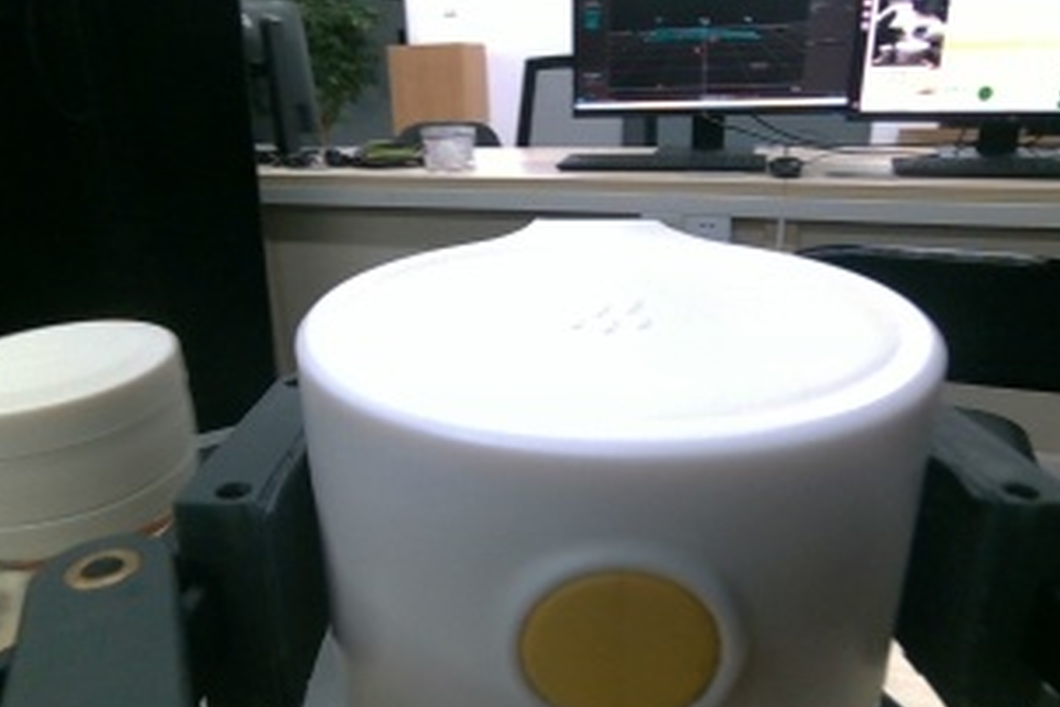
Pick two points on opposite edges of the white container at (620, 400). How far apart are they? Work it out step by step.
Physical span ≈ 5.5 cm
Edges: (320, 502), (914, 502)
Span in the image = 914 − 320 = 594 px
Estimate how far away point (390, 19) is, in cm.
425.5
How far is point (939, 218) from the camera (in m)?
1.300
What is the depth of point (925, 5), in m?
1.446
